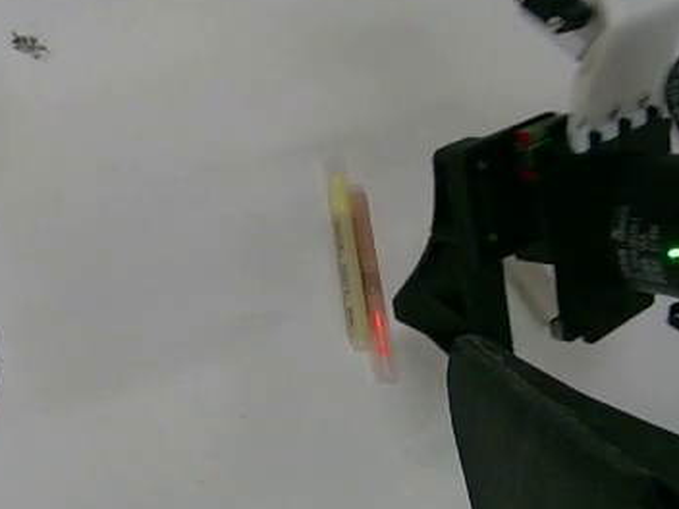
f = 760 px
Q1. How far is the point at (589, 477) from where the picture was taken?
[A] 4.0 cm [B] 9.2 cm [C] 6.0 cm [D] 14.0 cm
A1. B

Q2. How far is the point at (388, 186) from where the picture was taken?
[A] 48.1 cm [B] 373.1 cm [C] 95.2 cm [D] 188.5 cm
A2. A

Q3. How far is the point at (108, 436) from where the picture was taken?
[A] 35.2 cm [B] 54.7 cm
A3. A

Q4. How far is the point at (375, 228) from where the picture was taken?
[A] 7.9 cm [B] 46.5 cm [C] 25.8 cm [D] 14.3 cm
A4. B

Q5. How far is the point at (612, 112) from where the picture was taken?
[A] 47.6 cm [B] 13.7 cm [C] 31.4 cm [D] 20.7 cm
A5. C

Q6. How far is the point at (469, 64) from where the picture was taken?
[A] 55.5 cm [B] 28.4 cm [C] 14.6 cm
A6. A

